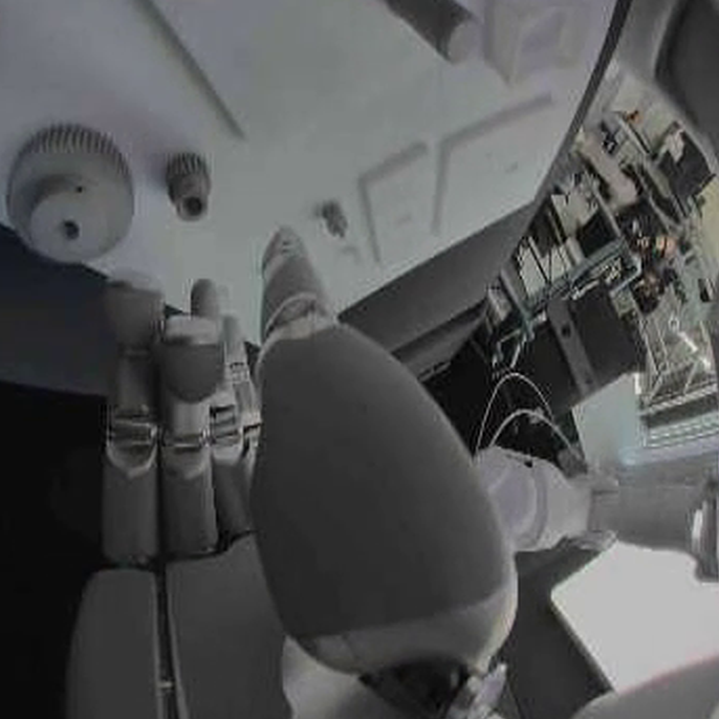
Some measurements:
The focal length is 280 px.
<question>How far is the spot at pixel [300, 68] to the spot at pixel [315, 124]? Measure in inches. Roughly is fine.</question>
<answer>1 inch.</answer>
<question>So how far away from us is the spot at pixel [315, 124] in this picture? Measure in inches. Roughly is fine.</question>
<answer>4 inches.</answer>
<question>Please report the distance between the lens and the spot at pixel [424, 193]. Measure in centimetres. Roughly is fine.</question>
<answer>21 centimetres.</answer>
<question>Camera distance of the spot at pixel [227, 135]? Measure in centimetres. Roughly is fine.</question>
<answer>10 centimetres.</answer>
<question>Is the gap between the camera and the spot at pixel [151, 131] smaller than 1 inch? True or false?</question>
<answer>False.</answer>
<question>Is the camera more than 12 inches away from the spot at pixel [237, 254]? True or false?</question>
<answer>False.</answer>
